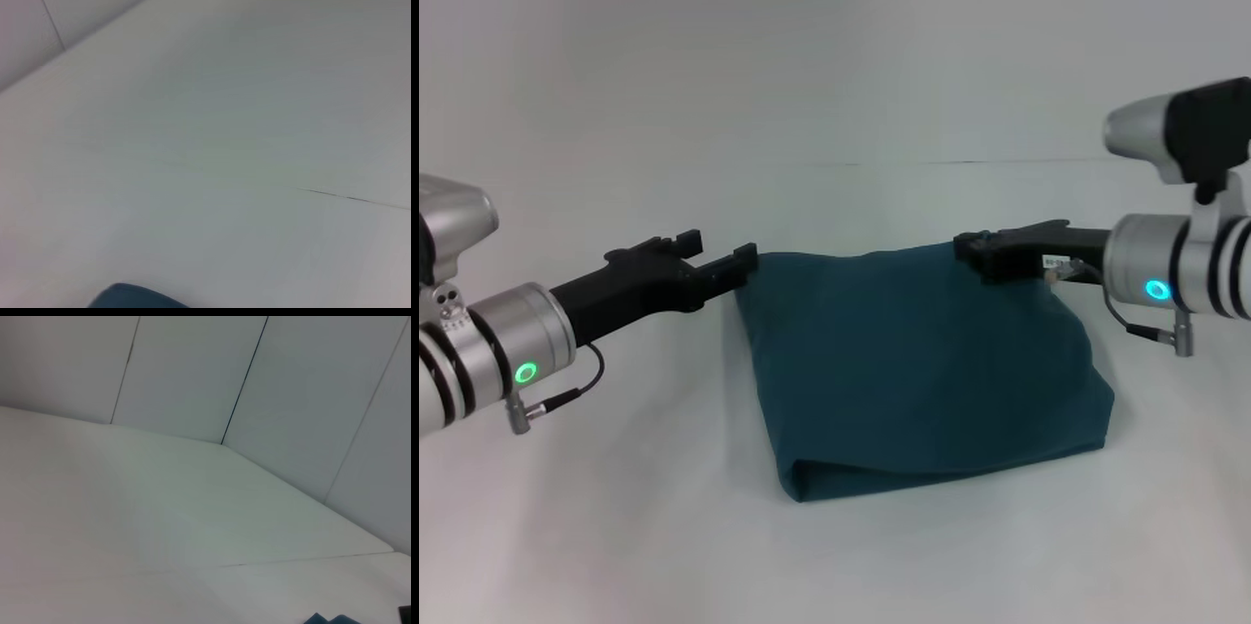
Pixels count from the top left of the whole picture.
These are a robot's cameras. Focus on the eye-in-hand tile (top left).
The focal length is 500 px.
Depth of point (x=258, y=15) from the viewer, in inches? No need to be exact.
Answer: Approximately 30 in.
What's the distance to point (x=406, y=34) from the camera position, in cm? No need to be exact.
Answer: Point (x=406, y=34) sits about 57 cm away.
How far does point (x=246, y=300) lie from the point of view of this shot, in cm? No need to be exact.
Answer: Maybe 32 cm.
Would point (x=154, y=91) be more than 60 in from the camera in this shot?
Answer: no
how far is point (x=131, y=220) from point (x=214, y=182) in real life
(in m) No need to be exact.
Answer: Roughly 0.08 m in a straight line.
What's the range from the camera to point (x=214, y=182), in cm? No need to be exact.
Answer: It's 44 cm away.
